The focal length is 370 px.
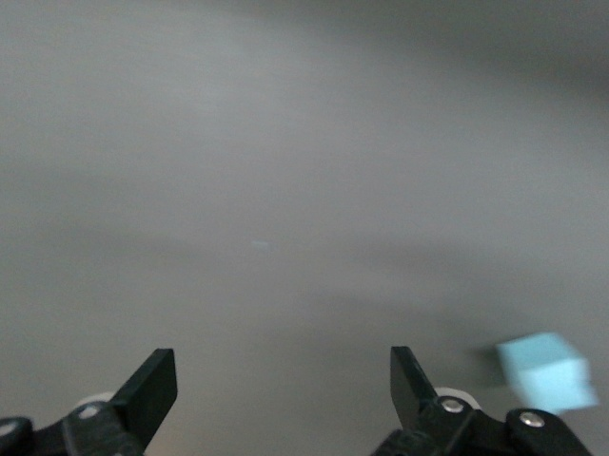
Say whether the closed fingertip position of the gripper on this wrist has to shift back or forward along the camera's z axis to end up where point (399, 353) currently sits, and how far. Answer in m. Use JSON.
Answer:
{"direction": "back", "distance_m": 0.021}

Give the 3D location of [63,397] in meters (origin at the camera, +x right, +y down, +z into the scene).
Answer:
(-0.359, 0.244, 0.537)

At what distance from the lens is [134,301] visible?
1.615 feet

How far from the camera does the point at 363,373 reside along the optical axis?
19.12 inches

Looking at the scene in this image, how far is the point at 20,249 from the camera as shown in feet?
1.609

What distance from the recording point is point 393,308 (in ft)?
1.518

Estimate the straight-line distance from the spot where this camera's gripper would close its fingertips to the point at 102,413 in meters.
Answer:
0.078

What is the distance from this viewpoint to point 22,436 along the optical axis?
0.096 metres

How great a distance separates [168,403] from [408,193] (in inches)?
13.89

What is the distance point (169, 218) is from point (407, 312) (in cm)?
32.1

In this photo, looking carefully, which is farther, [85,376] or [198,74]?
[85,376]

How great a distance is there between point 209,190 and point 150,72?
0.495 ft

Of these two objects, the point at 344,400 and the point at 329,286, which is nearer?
the point at 329,286

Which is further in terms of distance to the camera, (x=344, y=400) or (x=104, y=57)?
(x=344, y=400)

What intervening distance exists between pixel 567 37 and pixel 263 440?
618 millimetres

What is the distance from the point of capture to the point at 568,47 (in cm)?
38.4

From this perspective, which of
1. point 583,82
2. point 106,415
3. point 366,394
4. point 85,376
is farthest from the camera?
point 85,376

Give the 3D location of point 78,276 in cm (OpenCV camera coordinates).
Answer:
(-30.8, 6.0, 49.2)

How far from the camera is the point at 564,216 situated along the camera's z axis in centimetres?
42.1

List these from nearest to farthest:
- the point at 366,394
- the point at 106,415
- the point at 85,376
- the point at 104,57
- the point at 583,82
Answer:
the point at 106,415, the point at 583,82, the point at 104,57, the point at 366,394, the point at 85,376

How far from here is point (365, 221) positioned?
442 mm

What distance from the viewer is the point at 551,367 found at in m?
0.405

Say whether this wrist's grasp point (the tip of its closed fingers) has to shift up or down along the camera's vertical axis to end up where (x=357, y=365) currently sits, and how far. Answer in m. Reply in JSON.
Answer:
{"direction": "down", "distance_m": 0.113}

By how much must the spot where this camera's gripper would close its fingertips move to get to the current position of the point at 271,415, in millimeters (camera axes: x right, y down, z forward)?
(-40, 194, 348)

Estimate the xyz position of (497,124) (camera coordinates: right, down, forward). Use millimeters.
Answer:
(211, -119, 406)

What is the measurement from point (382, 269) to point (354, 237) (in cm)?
5.3

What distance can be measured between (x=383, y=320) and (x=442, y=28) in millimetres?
342
